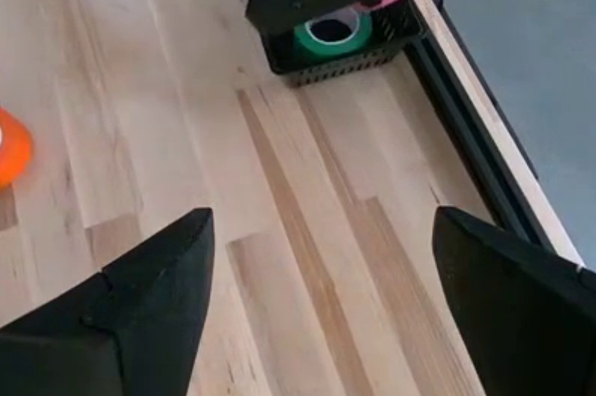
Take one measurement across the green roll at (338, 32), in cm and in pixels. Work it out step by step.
Real size ≈ 5.6 cm
Opposite edges: (303, 46), (370, 21)
Size in pixels = √((370 - 303)² + (46 - 21)²) = 72 px
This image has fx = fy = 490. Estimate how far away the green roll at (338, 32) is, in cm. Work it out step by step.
Depth = focal length × real size / size in pixels = 490 × 5.6 / 72 = 38.1 cm
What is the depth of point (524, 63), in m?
1.35
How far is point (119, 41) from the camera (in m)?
0.40
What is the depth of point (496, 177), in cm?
34.2
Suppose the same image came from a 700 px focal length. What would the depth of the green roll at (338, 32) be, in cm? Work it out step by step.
Depth = focal length × real size / size in pixels = 700 × 5.6 / 72 = 54.4 cm
